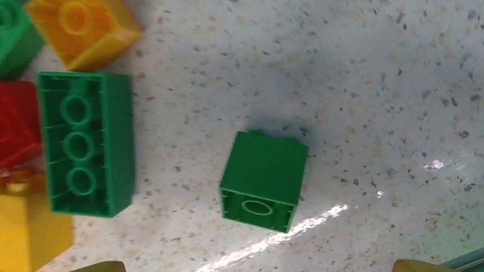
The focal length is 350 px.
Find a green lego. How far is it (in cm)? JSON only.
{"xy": [263, 176], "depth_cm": 13.7}
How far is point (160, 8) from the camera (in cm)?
15.5
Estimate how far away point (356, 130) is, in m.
0.151
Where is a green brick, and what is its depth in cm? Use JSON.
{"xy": [7, 41], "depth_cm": 15.2}
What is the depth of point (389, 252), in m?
0.159
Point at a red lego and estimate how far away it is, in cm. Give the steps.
Position in the image: (4, 116)
Edge pixels: (2, 82), (6, 167)
Size in pixels = sqrt((6 - 2)^2 + (167 - 82)^2) = 85 px
Actual size: about 3.9 cm
Depth = focal length * actual size / size in pixels = 350 * 3.9 / 85 = 16.1 cm
